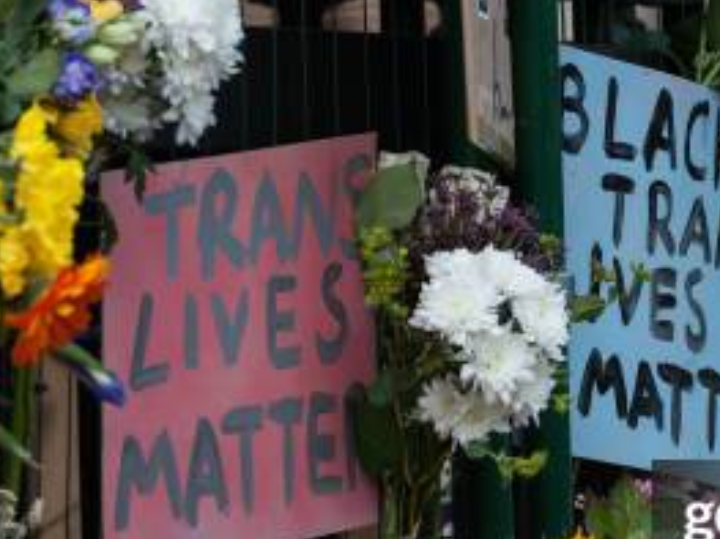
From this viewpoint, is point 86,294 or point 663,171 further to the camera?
point 663,171

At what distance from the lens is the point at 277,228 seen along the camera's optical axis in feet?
28.9

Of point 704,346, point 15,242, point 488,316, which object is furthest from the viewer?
point 704,346

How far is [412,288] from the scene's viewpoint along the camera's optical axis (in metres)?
8.67

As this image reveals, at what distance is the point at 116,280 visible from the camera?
842 centimetres

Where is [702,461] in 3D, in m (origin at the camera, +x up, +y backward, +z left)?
(-0.31, -9.82, -0.55)

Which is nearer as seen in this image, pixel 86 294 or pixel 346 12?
pixel 86 294

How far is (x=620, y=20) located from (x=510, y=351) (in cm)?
190

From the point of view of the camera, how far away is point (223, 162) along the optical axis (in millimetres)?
8658

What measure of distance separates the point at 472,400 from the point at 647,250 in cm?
126

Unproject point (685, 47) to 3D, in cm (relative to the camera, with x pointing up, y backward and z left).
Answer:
(37, -1015, -54)

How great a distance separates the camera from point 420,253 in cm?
863

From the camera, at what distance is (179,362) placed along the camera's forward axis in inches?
338

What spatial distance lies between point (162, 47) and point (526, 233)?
1137 mm

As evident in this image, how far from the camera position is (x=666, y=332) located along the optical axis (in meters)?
9.74

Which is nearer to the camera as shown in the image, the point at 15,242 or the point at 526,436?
the point at 15,242

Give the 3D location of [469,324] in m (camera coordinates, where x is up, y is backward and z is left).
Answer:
(-0.07, -8.33, -0.15)

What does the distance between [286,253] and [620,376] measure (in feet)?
2.99

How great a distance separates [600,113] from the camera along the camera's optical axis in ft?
31.3

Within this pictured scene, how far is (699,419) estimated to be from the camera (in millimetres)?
9823

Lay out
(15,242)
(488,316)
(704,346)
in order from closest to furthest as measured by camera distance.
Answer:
(15,242)
(488,316)
(704,346)

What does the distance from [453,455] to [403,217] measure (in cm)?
46

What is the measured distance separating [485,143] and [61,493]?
82 cm
